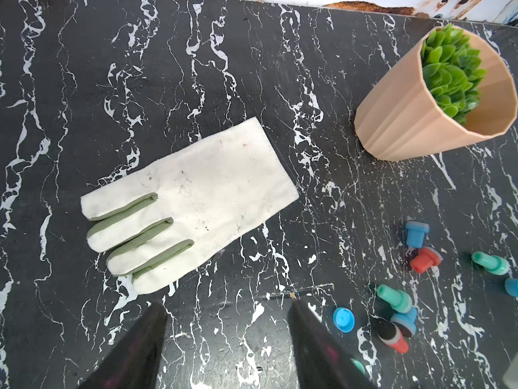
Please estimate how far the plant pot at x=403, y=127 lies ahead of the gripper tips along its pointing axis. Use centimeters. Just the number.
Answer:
21.2
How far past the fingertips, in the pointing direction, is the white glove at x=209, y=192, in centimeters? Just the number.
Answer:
19.0
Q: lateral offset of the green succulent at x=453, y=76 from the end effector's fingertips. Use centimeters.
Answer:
right: 24.9
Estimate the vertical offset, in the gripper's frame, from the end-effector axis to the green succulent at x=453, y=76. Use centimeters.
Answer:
up: 8.5
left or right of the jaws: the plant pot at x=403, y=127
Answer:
right
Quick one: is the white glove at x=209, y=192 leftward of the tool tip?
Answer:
Yes.
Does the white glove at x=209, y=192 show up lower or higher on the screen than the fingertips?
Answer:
Higher.
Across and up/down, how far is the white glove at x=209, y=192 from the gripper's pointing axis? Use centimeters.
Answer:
left: 2.6, down: 4.3
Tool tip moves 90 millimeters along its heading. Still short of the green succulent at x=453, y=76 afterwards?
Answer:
Yes.
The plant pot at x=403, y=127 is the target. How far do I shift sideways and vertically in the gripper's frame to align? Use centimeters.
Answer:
right: 21.8, up: 3.1
